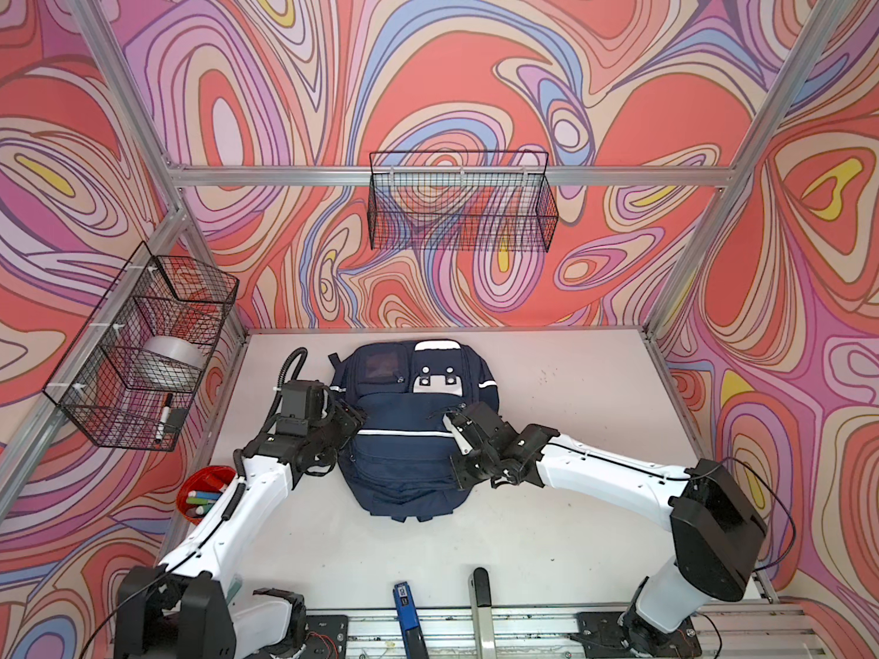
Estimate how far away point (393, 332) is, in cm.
129.6
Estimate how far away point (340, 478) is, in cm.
90.0
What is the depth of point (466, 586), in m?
0.804
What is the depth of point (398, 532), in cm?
87.5
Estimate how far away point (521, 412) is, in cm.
105.3
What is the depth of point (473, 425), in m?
0.664
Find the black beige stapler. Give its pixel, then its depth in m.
(480, 579), 0.762 m
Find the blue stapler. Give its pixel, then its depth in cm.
(407, 616), 74.0 cm
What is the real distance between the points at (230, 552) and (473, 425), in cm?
36.4
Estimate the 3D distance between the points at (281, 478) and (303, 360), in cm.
23.5
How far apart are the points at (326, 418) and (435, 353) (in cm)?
38.2
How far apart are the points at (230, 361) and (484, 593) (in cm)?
91.2
